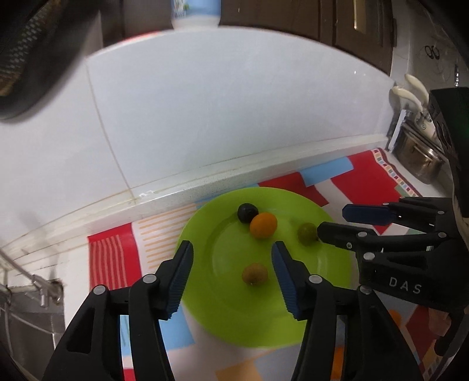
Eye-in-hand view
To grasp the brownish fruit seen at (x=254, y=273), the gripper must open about 3cm.
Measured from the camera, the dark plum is 23cm away.
